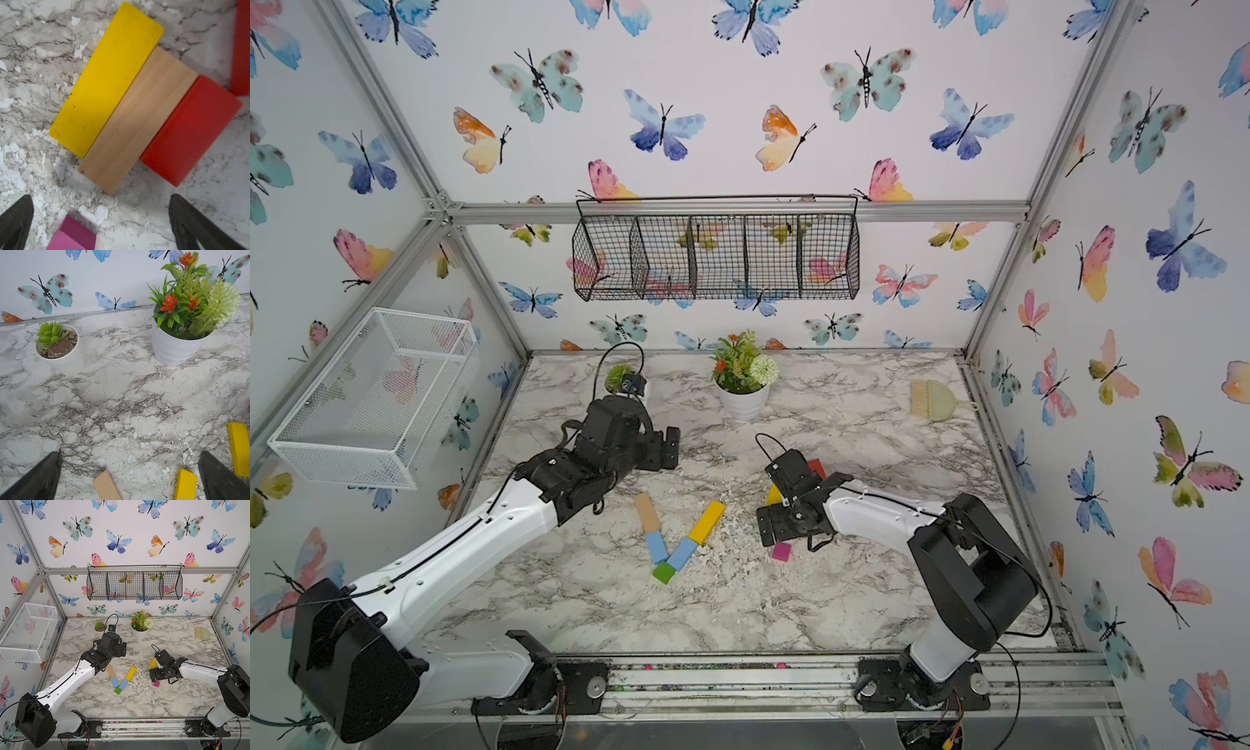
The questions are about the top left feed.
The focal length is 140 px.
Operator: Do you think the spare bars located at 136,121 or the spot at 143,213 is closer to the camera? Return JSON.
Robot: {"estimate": "spare bars located at 136,121"}
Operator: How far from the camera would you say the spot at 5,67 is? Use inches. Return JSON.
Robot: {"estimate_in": 3.7}
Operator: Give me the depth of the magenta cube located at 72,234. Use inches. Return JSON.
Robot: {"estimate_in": 3.9}
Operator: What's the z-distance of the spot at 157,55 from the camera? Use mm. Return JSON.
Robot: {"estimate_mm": 88}
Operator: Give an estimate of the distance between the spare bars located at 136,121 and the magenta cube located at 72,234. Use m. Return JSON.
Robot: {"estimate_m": 0.092}
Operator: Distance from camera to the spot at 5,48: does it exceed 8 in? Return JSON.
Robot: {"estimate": false}
